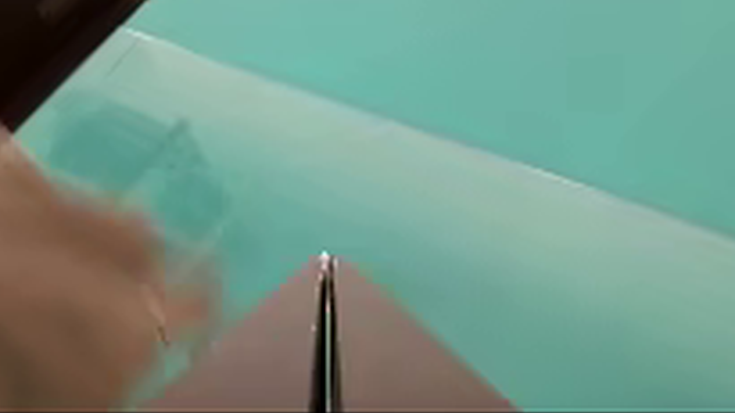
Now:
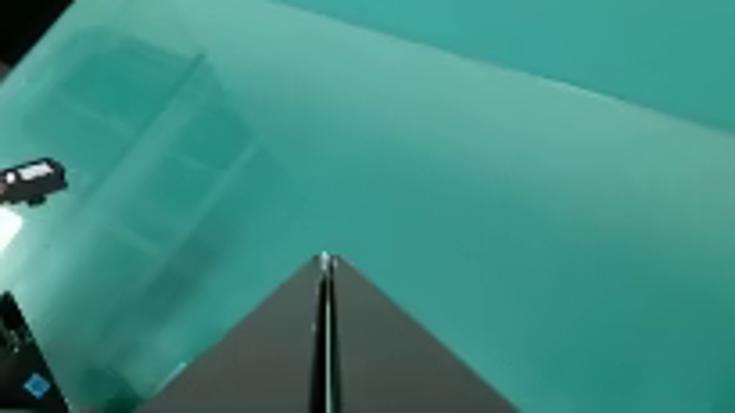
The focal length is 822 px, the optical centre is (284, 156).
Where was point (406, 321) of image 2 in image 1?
on the gripper
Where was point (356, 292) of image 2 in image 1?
on the gripper
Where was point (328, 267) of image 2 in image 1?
on the gripper
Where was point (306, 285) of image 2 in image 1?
on the gripper
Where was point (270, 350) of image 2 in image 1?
on the gripper
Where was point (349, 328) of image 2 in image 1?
on the gripper
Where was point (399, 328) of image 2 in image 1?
on the gripper
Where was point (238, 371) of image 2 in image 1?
on the gripper
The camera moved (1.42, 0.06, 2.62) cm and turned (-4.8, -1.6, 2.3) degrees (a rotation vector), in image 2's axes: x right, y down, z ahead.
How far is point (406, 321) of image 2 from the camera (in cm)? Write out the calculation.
Match in image 1: it moves with the camera, so can't triangulate
Depth: about 13.1 cm
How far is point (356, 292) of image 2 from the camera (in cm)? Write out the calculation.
Match in image 1: it moves with the camera, so can't triangulate
Depth: about 14.5 cm
